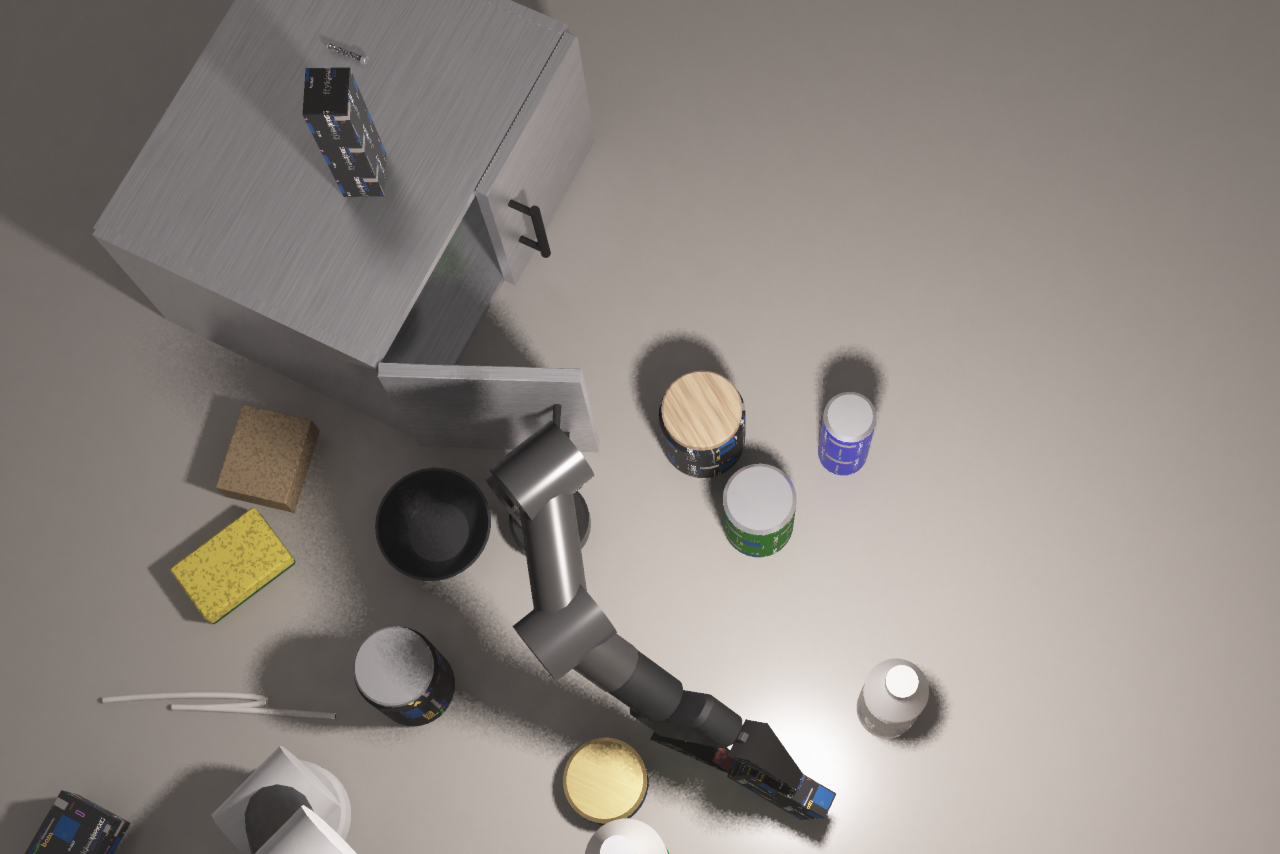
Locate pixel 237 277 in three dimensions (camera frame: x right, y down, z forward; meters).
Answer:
(-0.393, -0.146, 1.742)

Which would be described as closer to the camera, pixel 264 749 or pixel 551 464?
pixel 551 464

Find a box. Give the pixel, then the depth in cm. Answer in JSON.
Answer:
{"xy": [785, 796], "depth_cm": 170.7}

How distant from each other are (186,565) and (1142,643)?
999mm

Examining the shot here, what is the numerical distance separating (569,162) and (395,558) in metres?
0.48

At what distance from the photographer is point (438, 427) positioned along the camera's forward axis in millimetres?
1861

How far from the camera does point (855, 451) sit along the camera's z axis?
181.3 centimetres

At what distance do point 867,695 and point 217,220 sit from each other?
786mm

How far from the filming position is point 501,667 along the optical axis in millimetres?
1862

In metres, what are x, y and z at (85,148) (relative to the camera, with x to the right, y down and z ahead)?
(-0.641, -0.322, 2.063)

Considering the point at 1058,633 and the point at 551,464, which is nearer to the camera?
the point at 551,464

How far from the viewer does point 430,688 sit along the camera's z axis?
174.1 cm

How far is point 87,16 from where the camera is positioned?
2.11m

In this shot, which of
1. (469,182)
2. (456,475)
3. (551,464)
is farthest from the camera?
(456,475)

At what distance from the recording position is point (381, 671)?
1.73 metres

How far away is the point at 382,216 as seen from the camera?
175.3 cm

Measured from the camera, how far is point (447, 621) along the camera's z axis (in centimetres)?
187.9

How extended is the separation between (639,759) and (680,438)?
1.069ft
